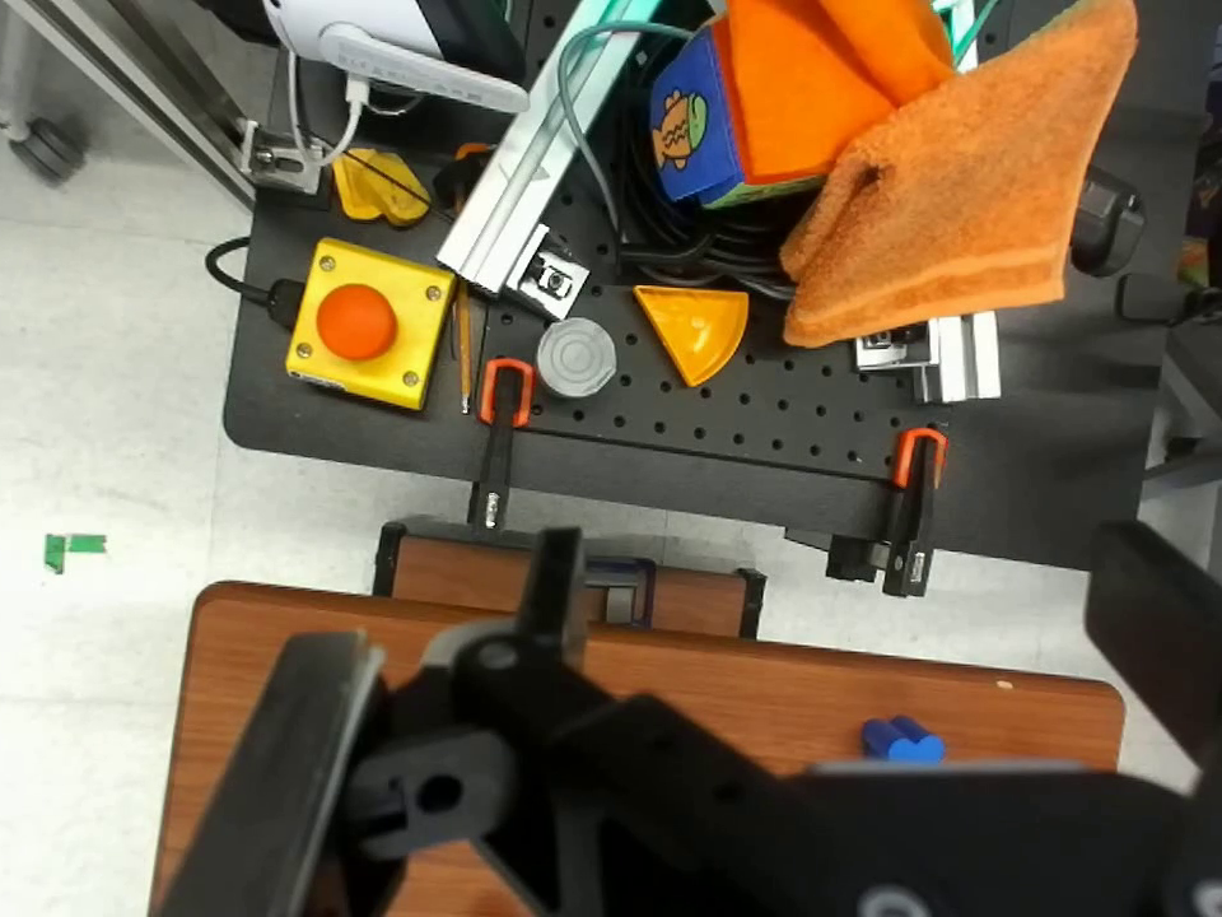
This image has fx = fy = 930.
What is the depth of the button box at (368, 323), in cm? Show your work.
Physical span: about 8.3 cm
Opposite edges: (300, 305), (437, 342)
Apparent span = sqrt((437 - 300)^2 + (342 - 305)^2) = 142 px
Depth = focal length * physical span / apparent span = 930 * 8.3 / 142 = 54.4 cm
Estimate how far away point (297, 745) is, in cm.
9.7
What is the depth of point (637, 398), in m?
0.640
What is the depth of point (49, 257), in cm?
120.8
